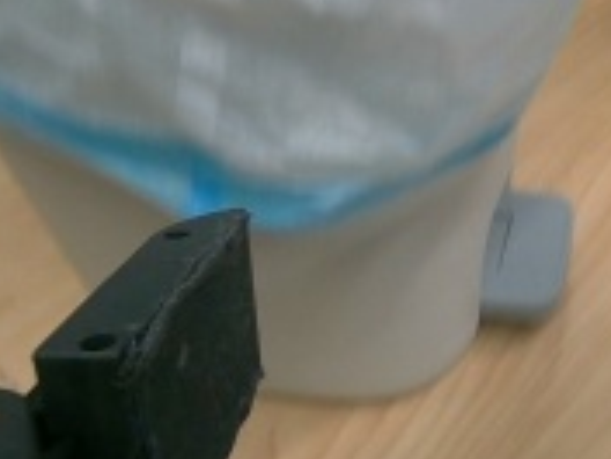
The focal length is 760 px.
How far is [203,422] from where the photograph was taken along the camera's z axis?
92mm

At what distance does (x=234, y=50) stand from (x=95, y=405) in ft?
0.379

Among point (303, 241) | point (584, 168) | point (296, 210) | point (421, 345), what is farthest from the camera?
point (584, 168)

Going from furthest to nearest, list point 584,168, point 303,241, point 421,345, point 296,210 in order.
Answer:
point 584,168 > point 421,345 > point 303,241 > point 296,210

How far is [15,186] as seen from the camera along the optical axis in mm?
458

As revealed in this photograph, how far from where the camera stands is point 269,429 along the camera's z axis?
0.314m

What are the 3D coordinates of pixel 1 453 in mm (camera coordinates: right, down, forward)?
(-27, 20, 72)

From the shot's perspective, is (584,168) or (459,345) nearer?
(459,345)

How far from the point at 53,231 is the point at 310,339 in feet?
0.312

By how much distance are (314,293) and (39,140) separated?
9.4 centimetres

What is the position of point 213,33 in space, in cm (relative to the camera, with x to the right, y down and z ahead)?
(-1.9, -4.3, 17.6)

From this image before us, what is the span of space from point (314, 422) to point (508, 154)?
0.444ft

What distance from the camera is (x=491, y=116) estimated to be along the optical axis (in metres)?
0.198

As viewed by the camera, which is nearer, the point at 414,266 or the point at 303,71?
the point at 303,71

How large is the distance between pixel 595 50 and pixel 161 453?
45.8 cm

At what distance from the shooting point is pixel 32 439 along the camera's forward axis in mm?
74

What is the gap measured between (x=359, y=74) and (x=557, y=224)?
0.179m

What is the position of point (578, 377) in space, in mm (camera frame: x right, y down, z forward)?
(115, 62, 303)

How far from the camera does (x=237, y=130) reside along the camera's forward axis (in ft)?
0.624

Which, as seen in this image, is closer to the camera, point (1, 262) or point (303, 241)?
point (303, 241)

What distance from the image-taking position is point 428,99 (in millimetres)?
183

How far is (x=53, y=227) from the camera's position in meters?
0.276

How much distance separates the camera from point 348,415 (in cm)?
31.1
